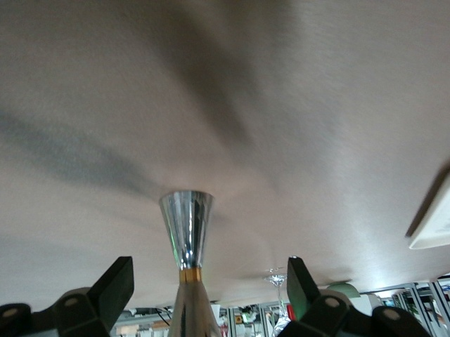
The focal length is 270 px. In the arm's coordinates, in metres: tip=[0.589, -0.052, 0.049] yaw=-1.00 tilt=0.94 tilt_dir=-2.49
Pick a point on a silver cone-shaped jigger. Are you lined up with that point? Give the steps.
Silver cone-shaped jigger: pixel (185, 208)
Spot straight below the gripper: (203, 202)
Offset right in the picture ≈ -0.012 m
Offset up in the picture ≈ 0.001 m
Picture right, in the arm's axes = (cos(yaw), sin(yaw)) = (cos(-1.00), sin(-1.00)) = (0.540, -0.841)
Picture up, in the arm's axes = (-sin(yaw), cos(yaw)) = (0.841, 0.540)
Move = offset right · picture right + offset up · picture up = -0.012 · (0.540, -0.841) + 0.001 · (0.841, 0.540) = (-0.006, 0.011) m
Goal = tip + move = (0.589, -0.052) + (-0.006, 0.011) = (0.583, -0.041) m
Distance to move = √((-0.006)² + 0.011²) = 0.013 m
Lined up (within 0.02 m)? 0.013 < 0.02, so yes
